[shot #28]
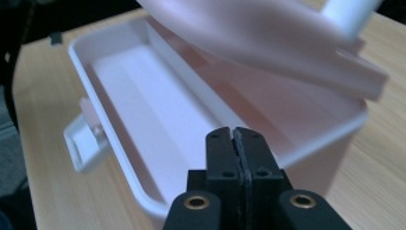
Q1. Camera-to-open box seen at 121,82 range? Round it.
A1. 27 centimetres

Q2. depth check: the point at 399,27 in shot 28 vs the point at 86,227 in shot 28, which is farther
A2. the point at 399,27 in shot 28

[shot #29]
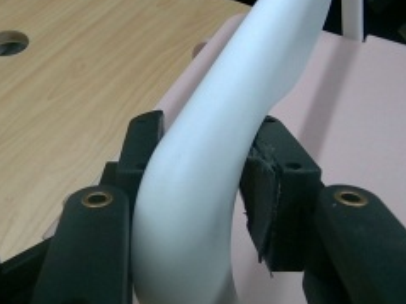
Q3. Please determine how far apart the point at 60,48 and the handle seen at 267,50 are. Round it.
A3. 39 centimetres

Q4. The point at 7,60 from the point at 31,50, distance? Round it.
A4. 3 centimetres

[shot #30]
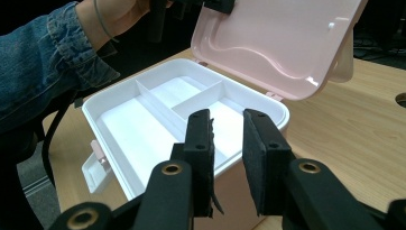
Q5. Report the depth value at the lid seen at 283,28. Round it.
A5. 29 centimetres

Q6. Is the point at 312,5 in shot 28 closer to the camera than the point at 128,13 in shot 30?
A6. no

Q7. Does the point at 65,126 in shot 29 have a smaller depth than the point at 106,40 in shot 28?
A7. no

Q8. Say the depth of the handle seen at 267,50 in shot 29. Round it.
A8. 10 centimetres

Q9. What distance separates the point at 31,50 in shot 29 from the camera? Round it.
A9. 41 centimetres

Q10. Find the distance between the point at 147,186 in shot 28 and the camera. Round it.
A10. 19 centimetres

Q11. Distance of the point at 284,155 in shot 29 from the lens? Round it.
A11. 9 centimetres

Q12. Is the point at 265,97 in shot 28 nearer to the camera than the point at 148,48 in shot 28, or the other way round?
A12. the point at 265,97 in shot 28

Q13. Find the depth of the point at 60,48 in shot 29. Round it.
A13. 42 centimetres

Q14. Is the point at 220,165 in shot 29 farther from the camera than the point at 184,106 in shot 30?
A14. no

